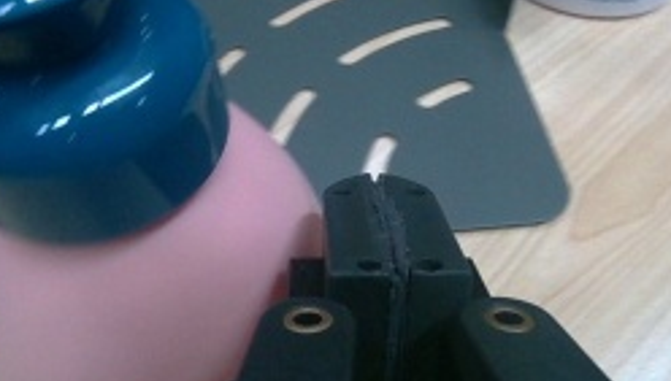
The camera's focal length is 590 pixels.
Q: Estimate the camera's range to the pink bottle located at (152, 290). Measure in centimeters. No need to be exact. Format: JSON
A: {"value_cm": 9}
Q: What's the z-distance of the spot at (426, 266) from the camera in centimeters? No need to be exact. Format: JSON
A: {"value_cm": 8}
Q: The spot at (17, 144) vs the spot at (493, 120), which is nearer the lens? Format: JSON
A: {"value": "spot at (17, 144)"}
